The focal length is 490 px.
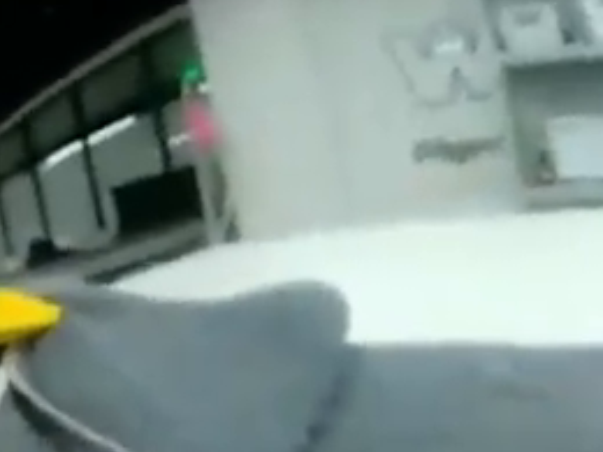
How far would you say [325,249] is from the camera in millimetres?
835

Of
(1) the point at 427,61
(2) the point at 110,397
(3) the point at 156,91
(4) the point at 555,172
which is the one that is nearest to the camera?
(2) the point at 110,397

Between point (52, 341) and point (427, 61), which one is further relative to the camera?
point (427, 61)

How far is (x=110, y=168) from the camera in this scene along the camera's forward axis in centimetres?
404.7

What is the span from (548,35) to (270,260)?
1711mm

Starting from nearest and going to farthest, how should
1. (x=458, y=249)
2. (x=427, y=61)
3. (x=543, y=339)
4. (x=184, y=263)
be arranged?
(x=543, y=339) < (x=458, y=249) < (x=184, y=263) < (x=427, y=61)

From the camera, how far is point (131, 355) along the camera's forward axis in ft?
0.74

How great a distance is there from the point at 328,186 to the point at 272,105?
54.0 cm

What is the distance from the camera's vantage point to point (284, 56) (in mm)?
2612

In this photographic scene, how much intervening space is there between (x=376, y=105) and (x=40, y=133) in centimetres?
339.1

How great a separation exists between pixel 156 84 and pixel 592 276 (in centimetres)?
380.1

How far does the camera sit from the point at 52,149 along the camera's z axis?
168.91 inches

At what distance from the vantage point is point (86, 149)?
411.5 centimetres

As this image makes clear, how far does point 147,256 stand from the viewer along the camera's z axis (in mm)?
2541

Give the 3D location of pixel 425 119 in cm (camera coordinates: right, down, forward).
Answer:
(64.8, -57.1, 249.8)

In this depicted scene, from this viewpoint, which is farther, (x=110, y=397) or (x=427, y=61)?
(x=427, y=61)

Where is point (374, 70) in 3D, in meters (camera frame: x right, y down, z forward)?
(0.398, -0.840, 2.545)

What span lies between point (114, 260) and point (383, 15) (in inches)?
74.54

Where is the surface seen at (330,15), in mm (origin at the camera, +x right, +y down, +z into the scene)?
(182, -1179, 2568)

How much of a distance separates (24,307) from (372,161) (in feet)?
8.12

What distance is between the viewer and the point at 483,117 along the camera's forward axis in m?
2.38

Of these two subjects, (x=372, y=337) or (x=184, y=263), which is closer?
(x=372, y=337)

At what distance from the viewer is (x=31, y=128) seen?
14.248 ft
